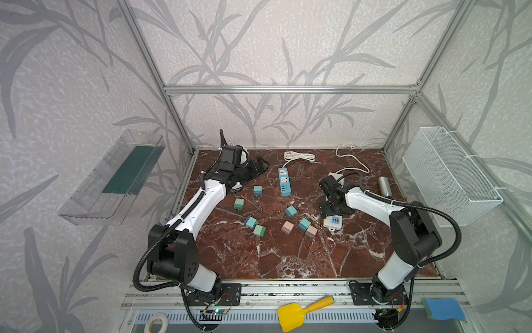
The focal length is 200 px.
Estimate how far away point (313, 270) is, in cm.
81.6
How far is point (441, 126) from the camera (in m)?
0.817
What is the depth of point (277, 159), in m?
1.199
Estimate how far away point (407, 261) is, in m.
0.495
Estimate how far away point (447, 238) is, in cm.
83.6
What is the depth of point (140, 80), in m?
0.841
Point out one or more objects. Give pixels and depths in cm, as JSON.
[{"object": "teal plug adapter", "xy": [291, 211], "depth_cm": 95.9}, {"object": "teal plug adapter", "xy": [304, 224], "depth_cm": 91.8}, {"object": "teal power strip", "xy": [283, 178], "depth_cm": 107.5}, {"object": "metal cylinder", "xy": [385, 189], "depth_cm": 102.7}, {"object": "teal plug adapter", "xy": [251, 222], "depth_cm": 92.5}, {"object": "teal plug adapter near strip", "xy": [258, 190], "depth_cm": 103.2}]
